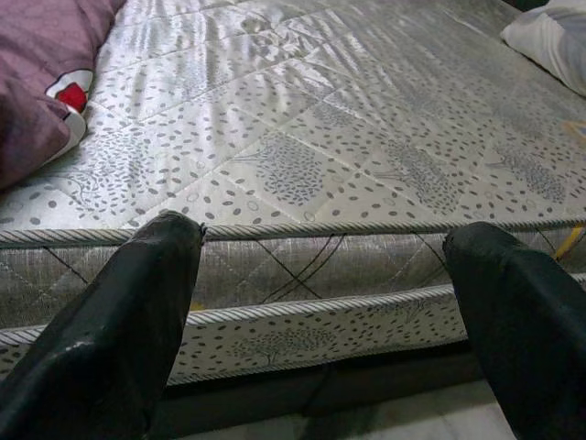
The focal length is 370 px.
Which is at less depth: the surface at column 255, row 263 or the surface at column 473, row 313? -> the surface at column 473, row 313
Compared with the surface at column 365, row 335, is the surface at column 512, row 363 closer to the camera? Answer yes or no. -> yes
Determine whether the surface at column 309, row 292 is positioned at a distance of less than 60 centimetres from the camera. Answer yes or no. -> yes
Would you say the surface at column 244, row 195 sits under 20 centimetres away from the camera? Answer yes or no. -> no
How far is it from the surface at column 297, row 319 over to the surface at column 255, row 263 (cm)? -> 7.8 centimetres
